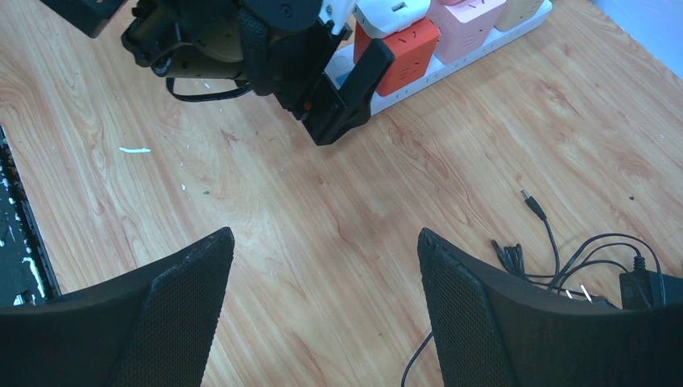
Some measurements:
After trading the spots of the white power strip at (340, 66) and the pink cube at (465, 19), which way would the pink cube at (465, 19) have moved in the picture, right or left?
Left.
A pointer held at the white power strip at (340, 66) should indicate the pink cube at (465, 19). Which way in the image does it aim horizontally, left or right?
Right.
